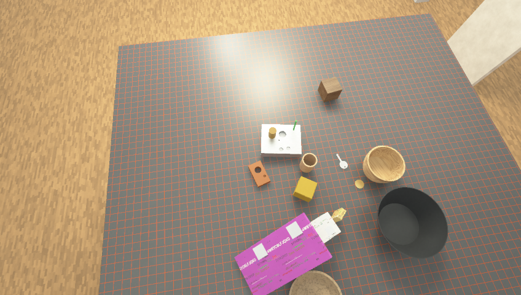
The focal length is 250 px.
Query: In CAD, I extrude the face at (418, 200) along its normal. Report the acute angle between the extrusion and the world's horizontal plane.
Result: around 26°
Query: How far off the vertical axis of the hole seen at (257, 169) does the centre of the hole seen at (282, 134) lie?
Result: around 127 millimetres
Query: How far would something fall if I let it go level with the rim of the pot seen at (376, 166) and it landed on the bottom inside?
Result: around 54 millimetres
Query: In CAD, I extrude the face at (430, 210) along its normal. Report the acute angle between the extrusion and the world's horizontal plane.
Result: around 25°
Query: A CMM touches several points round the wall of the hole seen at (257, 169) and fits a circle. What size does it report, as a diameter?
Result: around 19 millimetres
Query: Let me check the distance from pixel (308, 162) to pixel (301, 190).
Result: around 106 millimetres
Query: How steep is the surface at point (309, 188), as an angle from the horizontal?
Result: around 0°
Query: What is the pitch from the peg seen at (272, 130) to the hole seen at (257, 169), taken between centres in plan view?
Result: around 108 millimetres
